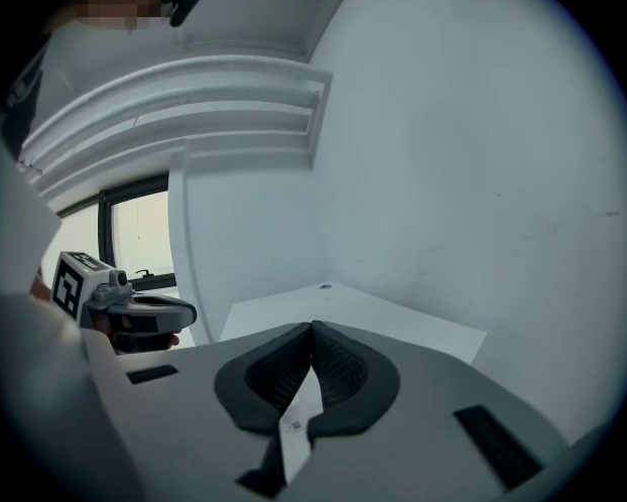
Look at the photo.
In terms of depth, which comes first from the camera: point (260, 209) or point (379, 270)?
point (379, 270)
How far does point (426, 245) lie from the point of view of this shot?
414 millimeters
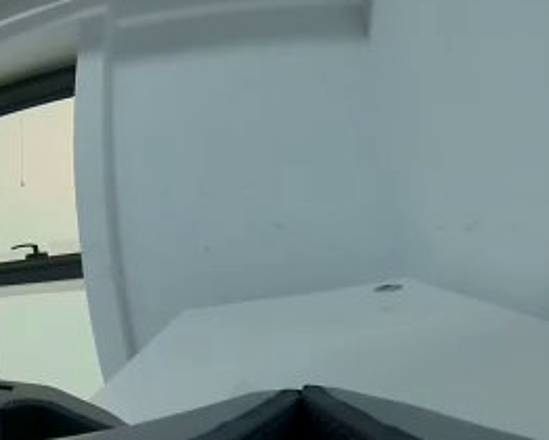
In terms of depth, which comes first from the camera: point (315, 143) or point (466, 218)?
point (466, 218)
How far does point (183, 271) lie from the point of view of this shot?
989 millimeters
